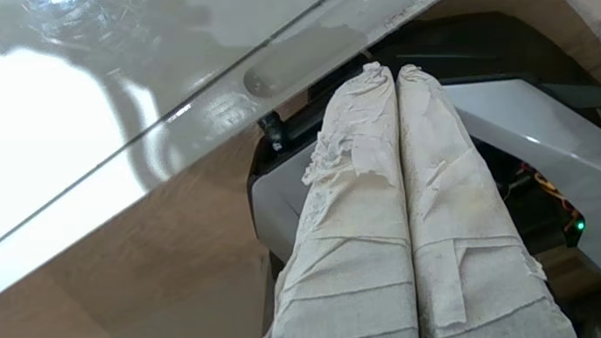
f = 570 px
| estimated depth of the spot at pixel (256,284) | 1.25 metres. |
| estimated depth of the spot at pixel (167,240) | 1.25 metres. |
| estimated depth of the spot at pixel (112,185) | 0.50 metres. |
